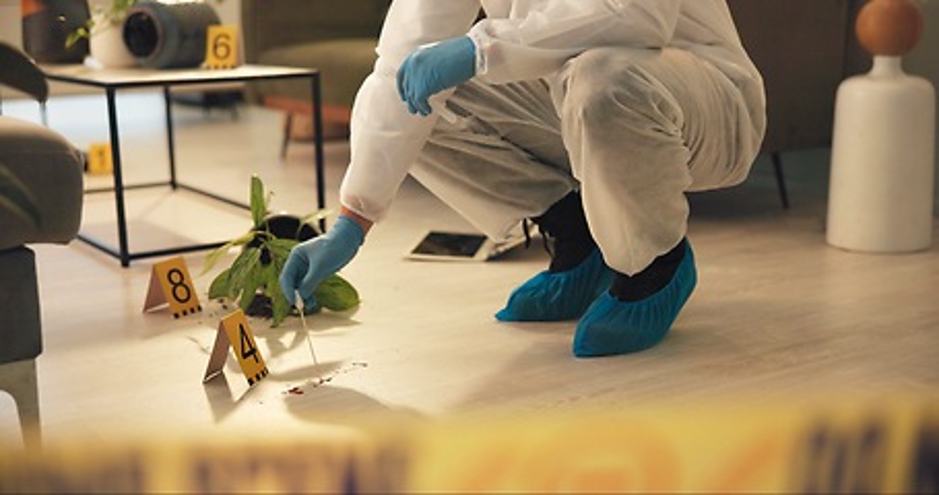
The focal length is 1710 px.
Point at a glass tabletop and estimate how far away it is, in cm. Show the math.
Location: (166, 75)
Opposite edges: (46, 75), (316, 73)
Size in pixels = √((316 - 46)² + (75 - 73)²) = 270 px
Real size ≈ 61.4 cm
Distance = focal length · real size / size in pixels = 1710 · 61.4 / 270 = 388.9 cm
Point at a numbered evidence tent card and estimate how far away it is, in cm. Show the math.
Location: (240, 347)
Opposite edges: (228, 316), (248, 384)
Size in pixels = √((248 - 228)² + (384 - 316)²) = 71 px
Real size ≈ 12.4 cm
Distance = focal length · real size / size in pixels = 1710 · 12.4 / 71 = 298.6 cm
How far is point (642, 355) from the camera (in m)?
3.111
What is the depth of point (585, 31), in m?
2.850
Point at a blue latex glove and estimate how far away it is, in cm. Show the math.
Location: (320, 258)
Opposite edges: (283, 293), (358, 223)
Size in pixels = √((358 - 283)² + (293 - 223)²) = 103 px
Real size ≈ 18.0 cm
Distance = focal length · real size / size in pixels = 1710 · 18.0 / 103 = 298.8 cm
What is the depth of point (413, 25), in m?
3.019
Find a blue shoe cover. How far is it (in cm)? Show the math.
Location: (558, 293)
Opposite edges: (496, 318), (611, 271)
Size in pixels = √((611 - 496)² + (318 - 271)²) = 124 px
Real size ≈ 24.3 cm
Distance = focal length · real size / size in pixels = 1710 · 24.3 / 124 = 335.1 cm
